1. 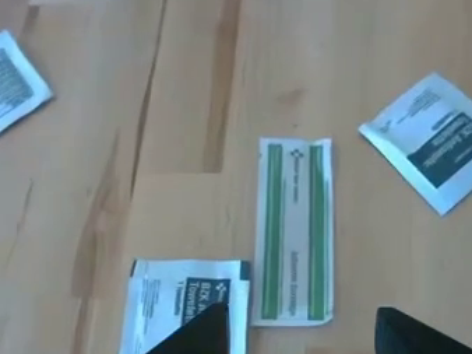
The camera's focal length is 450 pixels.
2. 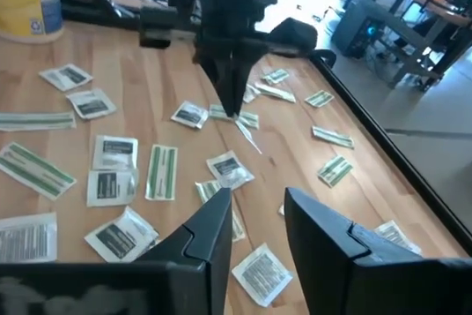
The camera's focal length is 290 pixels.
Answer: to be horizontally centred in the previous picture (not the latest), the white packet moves left.
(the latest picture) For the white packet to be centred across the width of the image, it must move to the right.
